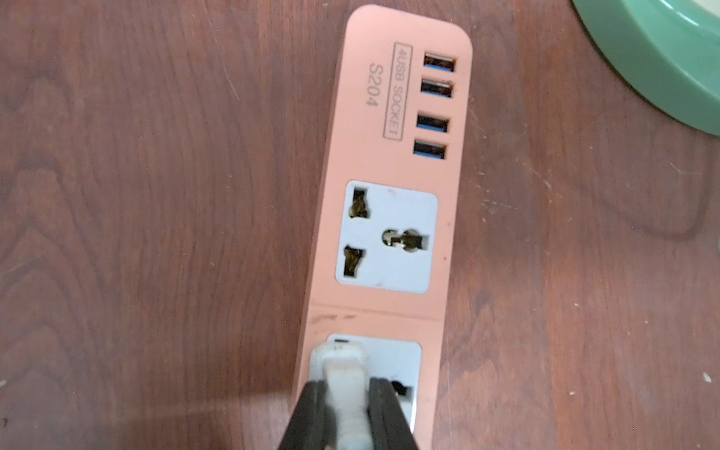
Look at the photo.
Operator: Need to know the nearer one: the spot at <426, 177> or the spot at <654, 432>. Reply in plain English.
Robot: The spot at <426, 177> is in front.
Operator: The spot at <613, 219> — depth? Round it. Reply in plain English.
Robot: The depth is 7 in.
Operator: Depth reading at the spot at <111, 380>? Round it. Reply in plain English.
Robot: I'd say 5 in.
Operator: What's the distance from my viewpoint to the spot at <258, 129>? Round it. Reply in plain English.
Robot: The depth is 6 in.
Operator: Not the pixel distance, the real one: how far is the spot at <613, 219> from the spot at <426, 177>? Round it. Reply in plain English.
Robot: That's roughly 5 in.
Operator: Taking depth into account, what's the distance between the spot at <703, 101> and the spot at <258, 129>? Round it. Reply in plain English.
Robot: Estimated: 8 in.
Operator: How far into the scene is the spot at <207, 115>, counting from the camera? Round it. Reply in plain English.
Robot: The depth is 6 in.
